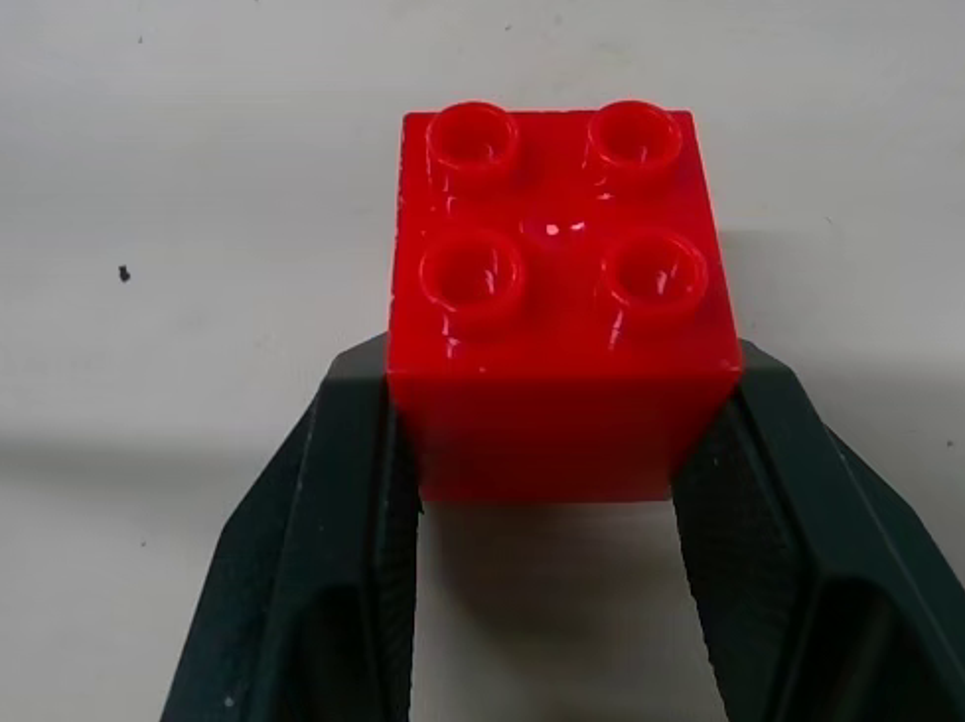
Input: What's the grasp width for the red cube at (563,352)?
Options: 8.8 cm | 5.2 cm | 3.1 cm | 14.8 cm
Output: 3.1 cm
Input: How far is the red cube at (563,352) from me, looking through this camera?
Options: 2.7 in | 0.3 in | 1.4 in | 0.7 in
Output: 2.7 in
